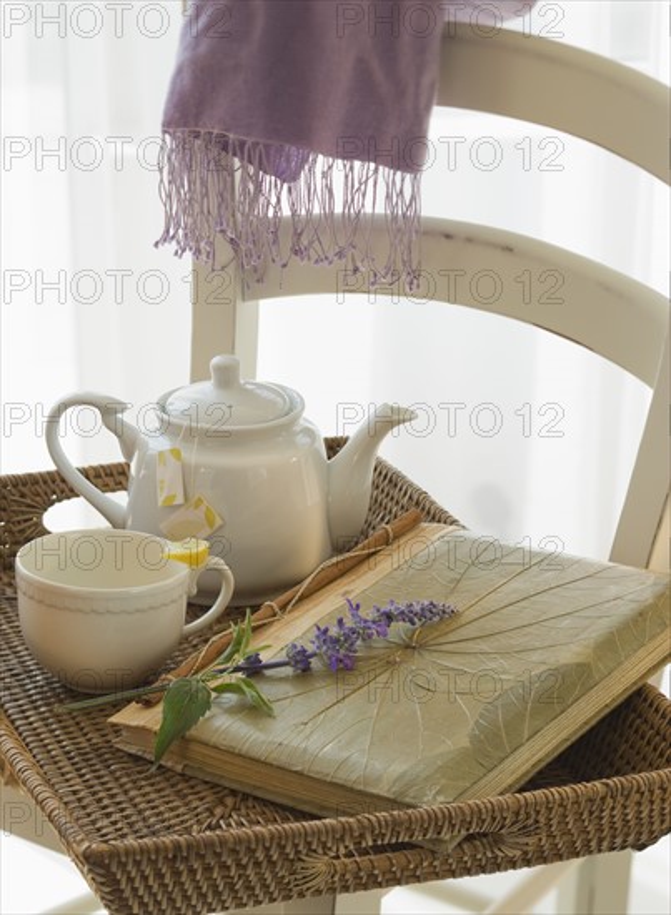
> Tell me how far into the scene the spot at pixel <245, 0> sits, measured from the camera.
around 4.8 ft
> Tell me how far into the scene the white teacup sits, measured from the camera.
around 4.0 ft
> Tell me how far into the scene the paper tea tag seen at <192, 521> sits, measured from the camera.
around 4.4 ft
> Tell me how far into the scene the spot at pixel <278, 483> sits, measured from the camera.
around 4.4 ft
> Tell me how far into the scene the lavender sprig sits, measured from the camera.
around 4.0 ft
> Tell me how far into the scene the teapot lid sits, measured from the camera.
around 4.5 ft
> What is the distance between the camera and the white teapot?
around 4.4 ft
